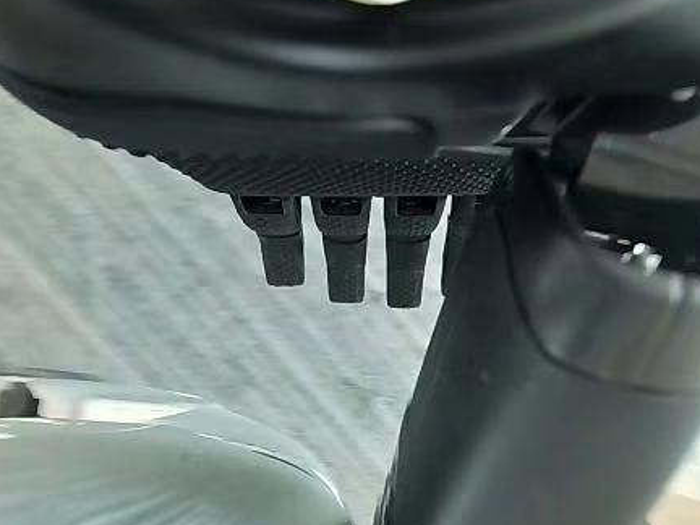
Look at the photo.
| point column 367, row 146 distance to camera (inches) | 2.4 |
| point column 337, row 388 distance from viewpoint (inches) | 24.9 |
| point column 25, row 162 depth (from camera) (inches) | 21.8 |
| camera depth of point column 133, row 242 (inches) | 22.7 |
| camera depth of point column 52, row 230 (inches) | 21.9 |
